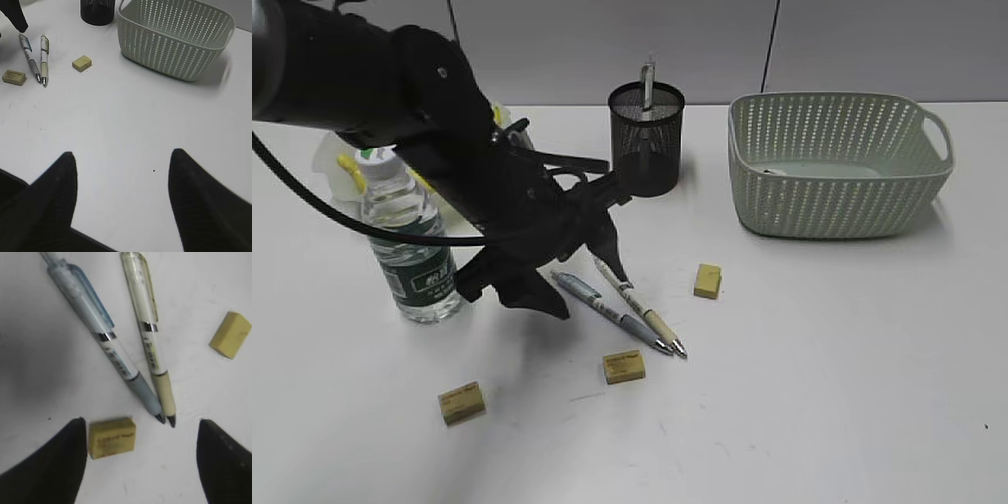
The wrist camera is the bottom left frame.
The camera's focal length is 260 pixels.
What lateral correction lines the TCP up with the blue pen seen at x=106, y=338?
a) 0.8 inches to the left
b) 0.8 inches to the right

a) 0.8 inches to the left

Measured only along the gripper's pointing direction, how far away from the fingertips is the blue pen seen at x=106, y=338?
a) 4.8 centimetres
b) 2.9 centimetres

a) 4.8 centimetres

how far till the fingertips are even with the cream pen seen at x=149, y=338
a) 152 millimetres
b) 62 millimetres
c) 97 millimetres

b) 62 millimetres

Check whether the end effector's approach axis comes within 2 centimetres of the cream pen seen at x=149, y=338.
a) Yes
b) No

b) No

